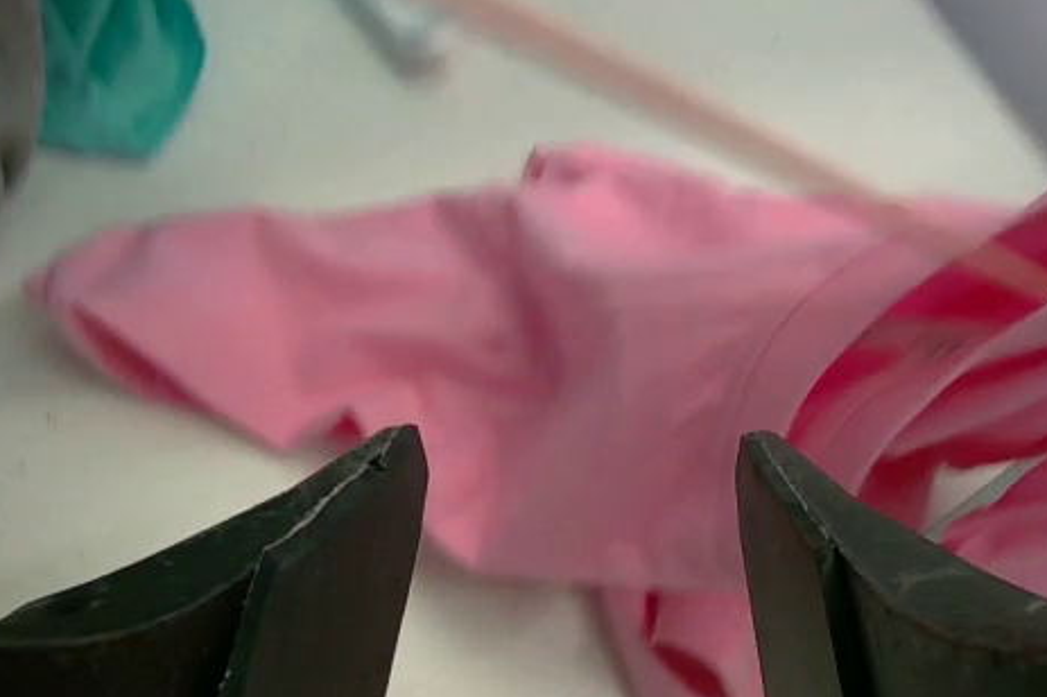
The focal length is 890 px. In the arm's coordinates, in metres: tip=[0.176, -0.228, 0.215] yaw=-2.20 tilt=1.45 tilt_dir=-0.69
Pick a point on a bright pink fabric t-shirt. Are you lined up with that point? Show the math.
Bright pink fabric t-shirt: pixel (840, 340)
Spot straight below the gripper: (332, 666)
Offset right in the picture: about 0.086 m
Offset up in the picture: about 0.060 m
Picture right, in the arm's axes = (cos(yaw), sin(yaw)) = (cos(-2.20), sin(-2.20)) = (-0.589, -0.808)
Picture up, in the arm's axes = (-sin(yaw), cos(yaw)) = (0.808, -0.589)
Move = offset right * picture right + offset up * picture up = 0.086 * (-0.589, -0.808) + 0.060 * (0.808, -0.589) = (-0.002, -0.105) m
New position = tip + move = (0.176, -0.228) + (-0.002, -0.105) = (0.174, -0.333) m
Distance to move = sqrt((-0.002)^2 + (-0.105)^2) = 0.105 m
Lined up (within 0.02 m)? 0.105 >= 0.02, so no
